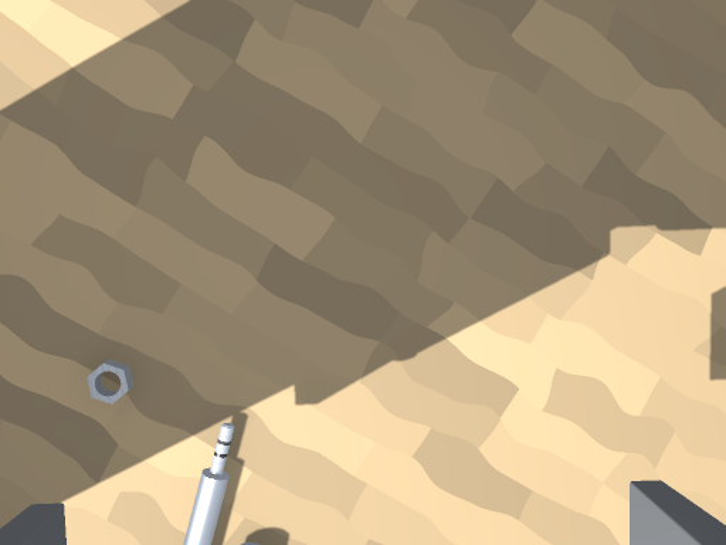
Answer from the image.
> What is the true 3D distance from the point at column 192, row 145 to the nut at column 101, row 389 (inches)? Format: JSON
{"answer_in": 2.7}
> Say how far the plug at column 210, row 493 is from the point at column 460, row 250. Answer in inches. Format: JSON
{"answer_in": 3.7}
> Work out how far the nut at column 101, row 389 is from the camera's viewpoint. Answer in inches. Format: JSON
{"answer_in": 6.5}
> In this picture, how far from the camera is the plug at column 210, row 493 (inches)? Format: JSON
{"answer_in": 6.5}
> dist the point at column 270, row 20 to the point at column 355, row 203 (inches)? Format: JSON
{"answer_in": 2.1}
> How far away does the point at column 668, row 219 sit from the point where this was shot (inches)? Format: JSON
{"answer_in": 6.9}
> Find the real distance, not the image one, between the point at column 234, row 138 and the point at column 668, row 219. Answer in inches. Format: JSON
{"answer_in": 4.8}
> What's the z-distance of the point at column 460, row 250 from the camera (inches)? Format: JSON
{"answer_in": 6.8}
